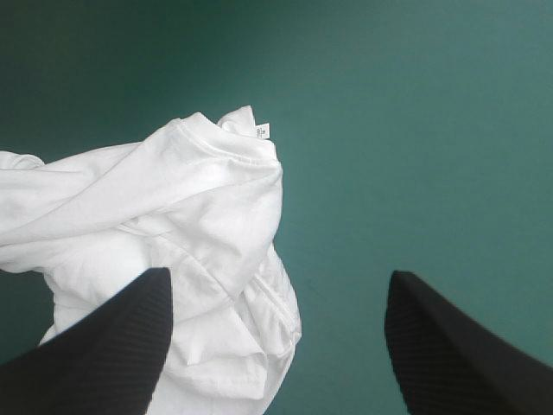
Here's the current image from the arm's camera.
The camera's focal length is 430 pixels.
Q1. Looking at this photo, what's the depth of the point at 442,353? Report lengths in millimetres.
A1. 87 mm

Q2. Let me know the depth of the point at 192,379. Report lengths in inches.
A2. 12.9 in

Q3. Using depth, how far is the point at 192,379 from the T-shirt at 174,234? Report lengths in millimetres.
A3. 112 mm

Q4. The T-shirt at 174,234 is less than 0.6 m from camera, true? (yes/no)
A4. yes

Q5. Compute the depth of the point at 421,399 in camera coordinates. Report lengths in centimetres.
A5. 9.8 cm

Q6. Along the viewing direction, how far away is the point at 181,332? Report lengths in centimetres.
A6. 33.0 cm

